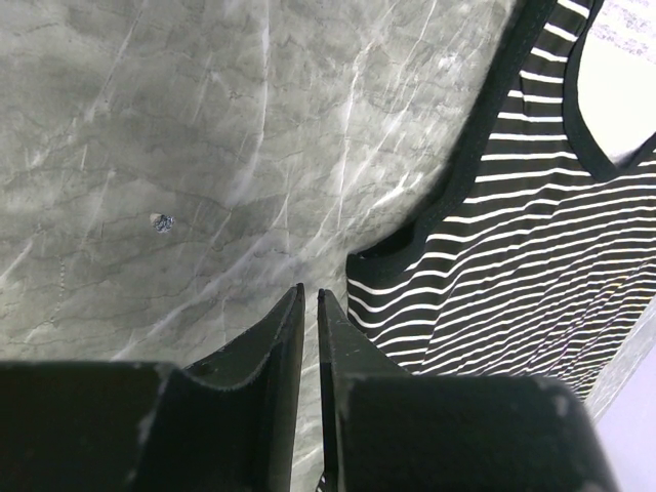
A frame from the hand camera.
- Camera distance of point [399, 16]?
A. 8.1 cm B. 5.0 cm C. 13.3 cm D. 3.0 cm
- C.
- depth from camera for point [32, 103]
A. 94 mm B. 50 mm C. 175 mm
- A.
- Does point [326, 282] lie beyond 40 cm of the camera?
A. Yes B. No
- B.
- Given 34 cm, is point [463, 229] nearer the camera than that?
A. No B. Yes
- B.
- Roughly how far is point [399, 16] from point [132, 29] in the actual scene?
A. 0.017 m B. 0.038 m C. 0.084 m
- C.
